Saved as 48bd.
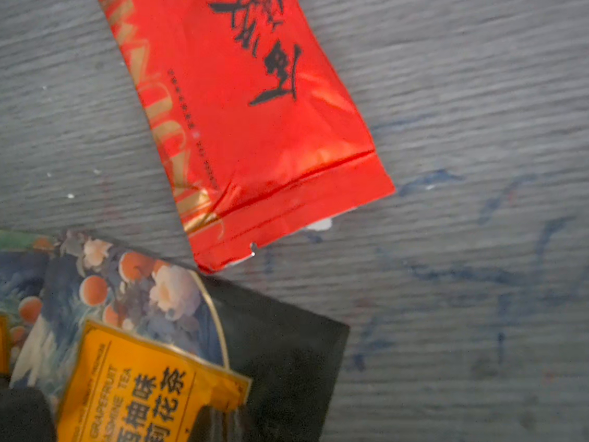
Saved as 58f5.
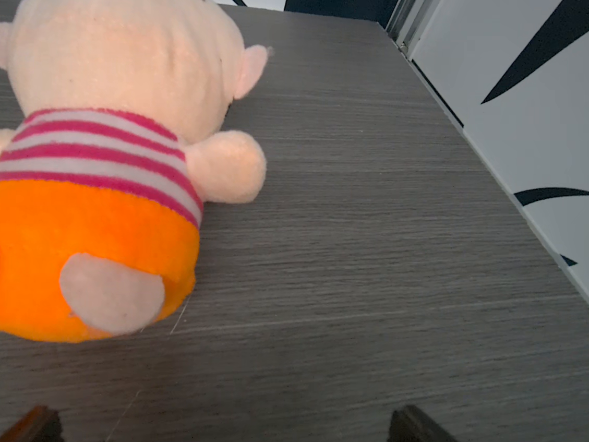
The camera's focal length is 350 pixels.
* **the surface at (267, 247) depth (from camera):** 201 millimetres
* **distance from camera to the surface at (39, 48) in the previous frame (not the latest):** 105 millimetres
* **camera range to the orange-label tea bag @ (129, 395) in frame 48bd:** 86 millimetres
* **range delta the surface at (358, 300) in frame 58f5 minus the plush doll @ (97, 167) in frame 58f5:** 86 millimetres
